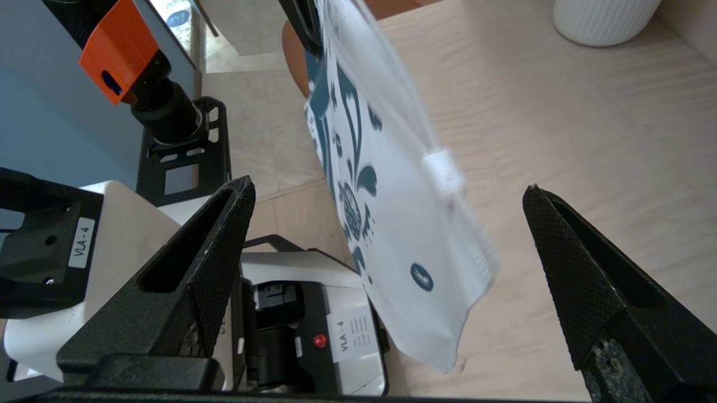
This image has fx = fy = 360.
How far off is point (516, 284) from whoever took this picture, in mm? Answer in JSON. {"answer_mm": 275}
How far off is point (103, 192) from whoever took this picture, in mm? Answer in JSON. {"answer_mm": 298}
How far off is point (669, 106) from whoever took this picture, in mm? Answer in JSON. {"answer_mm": 324}
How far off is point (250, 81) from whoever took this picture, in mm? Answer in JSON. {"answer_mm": 1703}
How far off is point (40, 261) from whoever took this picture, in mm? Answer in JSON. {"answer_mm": 251}
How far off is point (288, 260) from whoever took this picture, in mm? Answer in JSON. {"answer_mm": 899}
